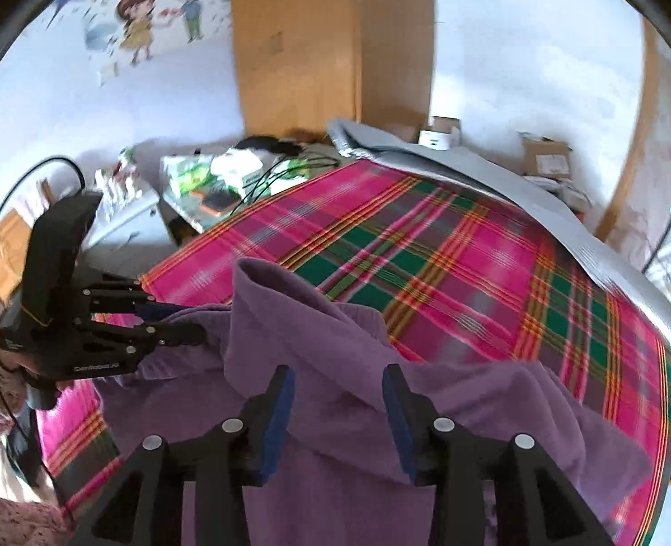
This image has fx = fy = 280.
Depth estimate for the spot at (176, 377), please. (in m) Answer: Close to 0.214 metres.
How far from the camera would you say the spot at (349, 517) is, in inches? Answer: Somewhere near 5.1 inches.
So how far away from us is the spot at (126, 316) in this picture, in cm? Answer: Its depth is about 27.7 centimetres.
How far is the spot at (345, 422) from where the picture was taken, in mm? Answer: Close to 151 millimetres.
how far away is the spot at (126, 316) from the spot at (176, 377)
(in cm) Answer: 14.0 centimetres or so.
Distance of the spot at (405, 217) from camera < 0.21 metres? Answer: no
